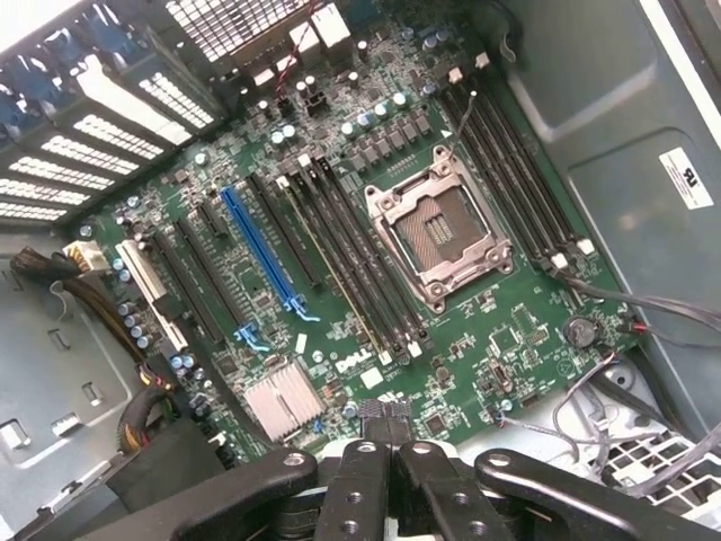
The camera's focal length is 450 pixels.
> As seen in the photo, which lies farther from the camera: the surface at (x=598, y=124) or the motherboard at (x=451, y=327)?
the motherboard at (x=451, y=327)
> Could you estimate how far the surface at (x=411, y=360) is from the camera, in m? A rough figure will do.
0.32m
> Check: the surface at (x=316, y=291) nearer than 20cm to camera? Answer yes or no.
no
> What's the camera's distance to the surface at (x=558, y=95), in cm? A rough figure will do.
27cm
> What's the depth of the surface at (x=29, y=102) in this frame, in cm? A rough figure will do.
20cm
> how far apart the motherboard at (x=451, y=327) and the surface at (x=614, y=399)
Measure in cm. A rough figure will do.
14cm
